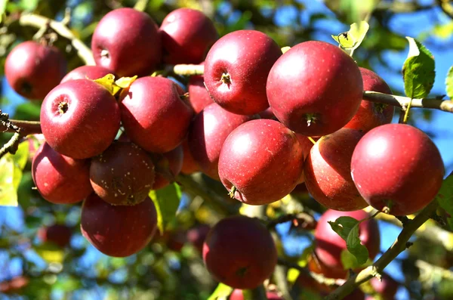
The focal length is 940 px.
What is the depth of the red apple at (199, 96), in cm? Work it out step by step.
Opposite edges: (190, 77), (204, 107)
True size: about 2.8 cm
Apparent size = sqrt((204 - 190)^2 + (107 - 77)^2) = 33 px
Distance from the camera = focal length * true size / apparent size = 940 * 2.8 / 33 = 79.8 cm
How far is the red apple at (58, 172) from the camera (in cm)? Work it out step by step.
Opposite edges: (47, 143), (47, 200)
True size: about 4.6 cm
Apparent size = 200 - 143 = 57 px
Distance from the camera = focal length * true size / apparent size = 940 * 4.6 / 57 = 75.9 cm
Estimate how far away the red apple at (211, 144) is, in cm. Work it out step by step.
Opposite edges: (244, 115), (211, 178)
True size: about 5.5 cm
Apparent size = sqrt((244 - 211)^2 + (178 - 115)^2) = 71 px
Distance from the camera = focal length * true size / apparent size = 940 * 5.5 / 71 = 72.8 cm
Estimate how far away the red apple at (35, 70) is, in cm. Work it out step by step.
Opposite edges: (4, 70), (66, 70)
True size: about 6.0 cm
Apparent size = 66 - 4 = 62 px
Distance from the camera = focal length * true size / apparent size = 940 * 6.0 / 62 = 91.0 cm
